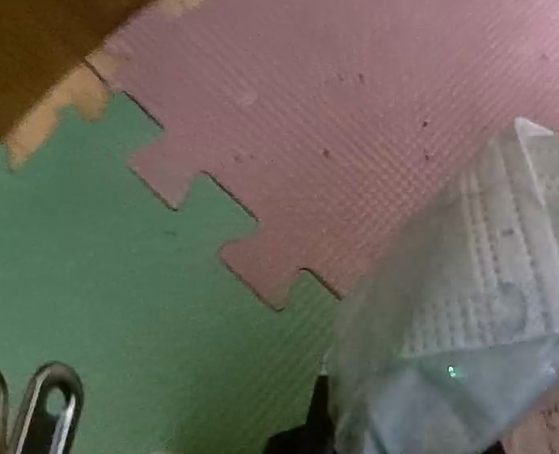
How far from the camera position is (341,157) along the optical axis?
19.9cm

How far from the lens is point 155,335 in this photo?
183mm

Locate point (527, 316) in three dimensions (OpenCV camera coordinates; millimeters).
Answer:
(42, 15, 75)

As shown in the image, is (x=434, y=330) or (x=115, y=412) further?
(x=115, y=412)

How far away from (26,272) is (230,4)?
0.487ft

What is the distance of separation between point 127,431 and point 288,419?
0.064 metres

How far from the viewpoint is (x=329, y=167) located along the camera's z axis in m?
0.198

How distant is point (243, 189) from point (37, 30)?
0.110m

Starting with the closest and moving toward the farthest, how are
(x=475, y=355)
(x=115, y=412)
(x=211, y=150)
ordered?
1. (x=475, y=355)
2. (x=115, y=412)
3. (x=211, y=150)

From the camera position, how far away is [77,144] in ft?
0.660

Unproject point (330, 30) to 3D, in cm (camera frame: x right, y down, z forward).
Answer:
(2.0, -9.0, 21.4)

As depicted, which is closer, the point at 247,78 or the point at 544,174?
the point at 544,174

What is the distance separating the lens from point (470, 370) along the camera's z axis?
3.06 inches

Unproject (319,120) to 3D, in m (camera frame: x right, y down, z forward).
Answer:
(0.016, -0.044, 0.203)

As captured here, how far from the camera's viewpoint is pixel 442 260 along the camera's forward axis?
0.089m

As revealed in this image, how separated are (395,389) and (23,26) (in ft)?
0.597

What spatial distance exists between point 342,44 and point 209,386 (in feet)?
0.508

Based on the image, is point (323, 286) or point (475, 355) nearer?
point (475, 355)

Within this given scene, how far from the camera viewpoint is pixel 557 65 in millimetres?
213

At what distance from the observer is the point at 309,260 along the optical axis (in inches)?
7.46

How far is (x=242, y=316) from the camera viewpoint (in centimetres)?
18.5

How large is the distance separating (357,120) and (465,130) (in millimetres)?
48

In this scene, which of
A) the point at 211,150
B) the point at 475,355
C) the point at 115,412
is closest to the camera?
the point at 475,355
